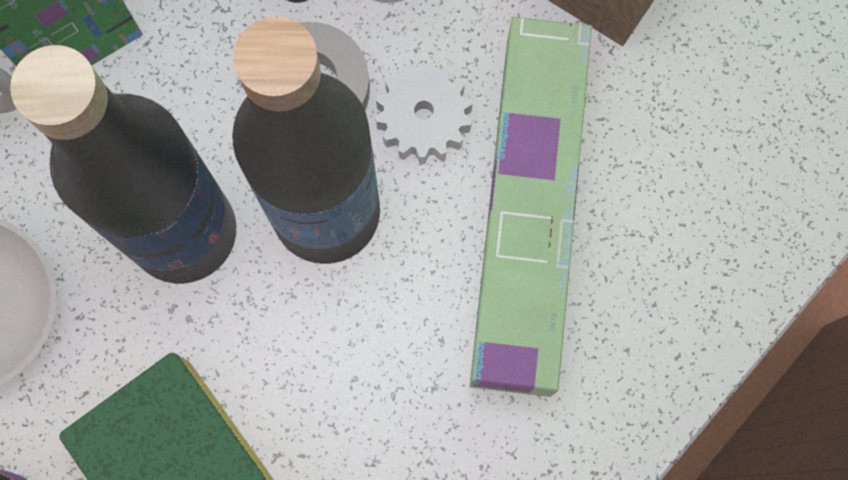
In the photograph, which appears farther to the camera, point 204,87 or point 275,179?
point 204,87

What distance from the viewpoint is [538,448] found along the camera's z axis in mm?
617

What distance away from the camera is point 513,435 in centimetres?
61.9

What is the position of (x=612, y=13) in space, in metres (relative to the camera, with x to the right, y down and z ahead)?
(0.103, -0.123, 0.637)

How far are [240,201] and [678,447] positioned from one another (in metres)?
0.271

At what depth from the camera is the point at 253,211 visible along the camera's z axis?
645 millimetres

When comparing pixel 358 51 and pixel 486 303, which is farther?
pixel 358 51

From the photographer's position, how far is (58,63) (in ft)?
1.373

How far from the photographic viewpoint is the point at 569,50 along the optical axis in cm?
62.5

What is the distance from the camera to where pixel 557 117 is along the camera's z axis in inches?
24.28

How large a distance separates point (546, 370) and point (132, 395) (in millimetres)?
208

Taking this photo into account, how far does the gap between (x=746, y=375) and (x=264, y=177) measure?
0.956 ft

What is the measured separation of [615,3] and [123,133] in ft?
0.948

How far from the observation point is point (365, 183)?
0.538 metres

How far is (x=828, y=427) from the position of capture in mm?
1134

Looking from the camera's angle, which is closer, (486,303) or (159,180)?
(159,180)

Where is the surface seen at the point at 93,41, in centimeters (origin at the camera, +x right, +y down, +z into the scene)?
(-18.0, -10.8, 63.9)

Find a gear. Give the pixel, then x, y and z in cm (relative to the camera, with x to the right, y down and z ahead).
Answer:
(416, 99), at (-0.4, -7.7, 64.4)
